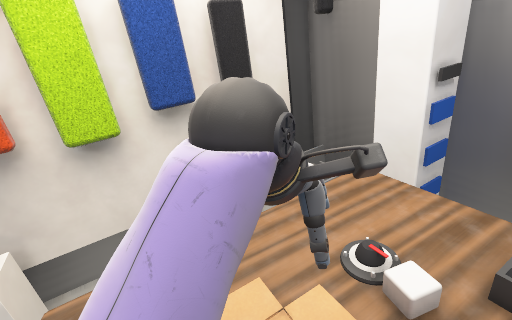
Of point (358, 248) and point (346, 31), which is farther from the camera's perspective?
point (346, 31)

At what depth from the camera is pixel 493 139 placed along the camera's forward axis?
118.1 cm

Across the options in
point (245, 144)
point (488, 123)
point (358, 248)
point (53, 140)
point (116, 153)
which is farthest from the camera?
point (116, 153)

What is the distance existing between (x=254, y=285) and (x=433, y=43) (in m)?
1.071

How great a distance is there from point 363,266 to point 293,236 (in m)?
0.165

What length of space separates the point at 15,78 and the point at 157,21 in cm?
67.8

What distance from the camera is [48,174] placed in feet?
4.396

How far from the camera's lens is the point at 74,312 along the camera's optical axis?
19.55 inches

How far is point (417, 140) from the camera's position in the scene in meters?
1.153

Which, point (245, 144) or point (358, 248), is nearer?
point (245, 144)

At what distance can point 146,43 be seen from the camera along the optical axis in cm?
125.8

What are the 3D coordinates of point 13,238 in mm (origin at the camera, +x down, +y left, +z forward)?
(401, 1240, 1344)

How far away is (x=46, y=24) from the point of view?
3.491ft

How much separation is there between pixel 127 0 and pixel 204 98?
1330mm

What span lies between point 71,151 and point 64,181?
0.168 meters

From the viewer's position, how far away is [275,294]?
1.554 feet

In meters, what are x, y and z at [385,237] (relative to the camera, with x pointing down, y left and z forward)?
(0.166, -0.278, 0.564)

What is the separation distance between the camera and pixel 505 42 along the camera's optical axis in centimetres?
104.8

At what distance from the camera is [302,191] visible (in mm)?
256

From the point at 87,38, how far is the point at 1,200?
0.889 metres

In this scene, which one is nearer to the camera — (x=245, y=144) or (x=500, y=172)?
(x=245, y=144)

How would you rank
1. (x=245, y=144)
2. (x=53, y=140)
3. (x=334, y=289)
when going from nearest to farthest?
(x=245, y=144), (x=334, y=289), (x=53, y=140)

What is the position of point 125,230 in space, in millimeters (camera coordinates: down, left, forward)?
(454, 840, 1692)
